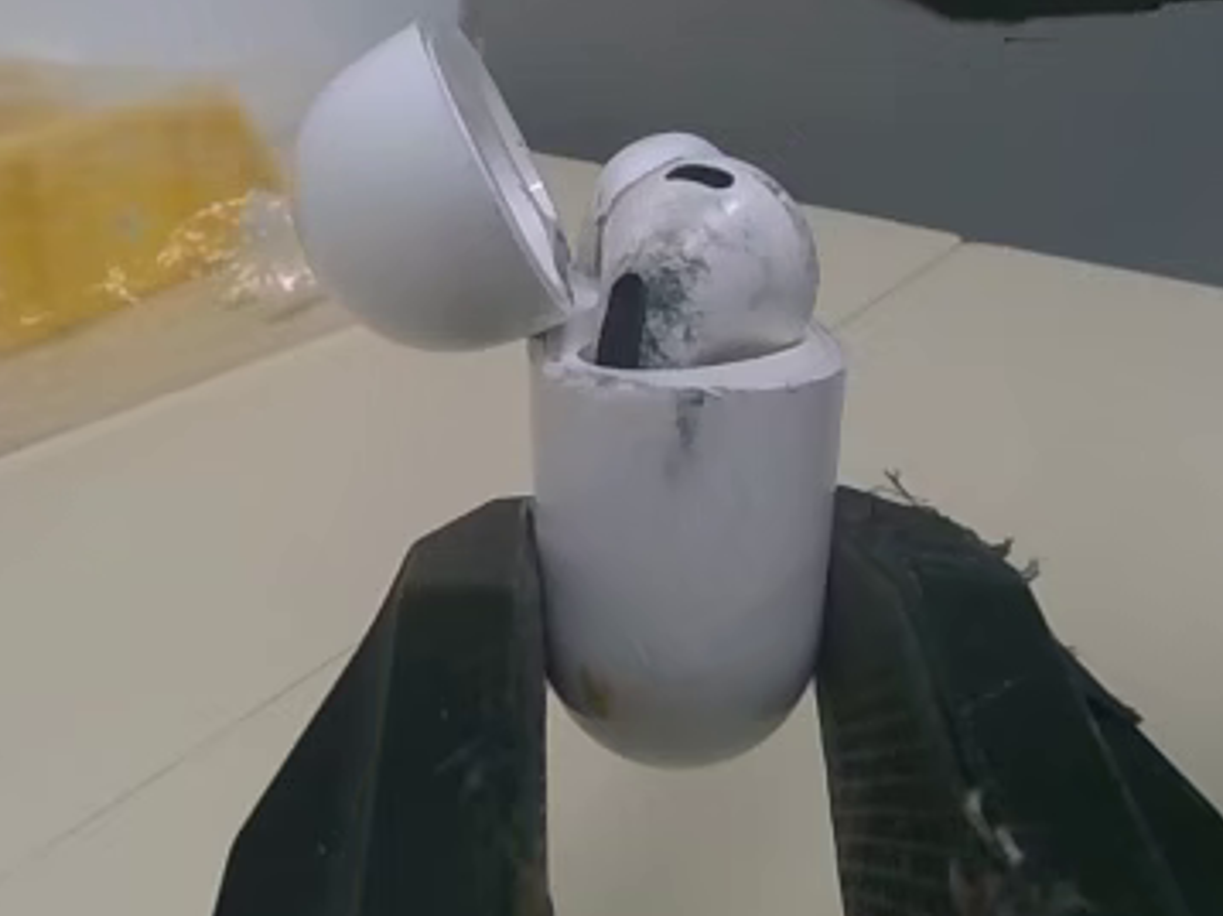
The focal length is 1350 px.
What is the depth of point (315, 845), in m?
0.064
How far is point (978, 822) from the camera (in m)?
0.062
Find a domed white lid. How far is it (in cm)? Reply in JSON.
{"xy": [428, 196], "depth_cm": 7.9}
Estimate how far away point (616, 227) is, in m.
0.084
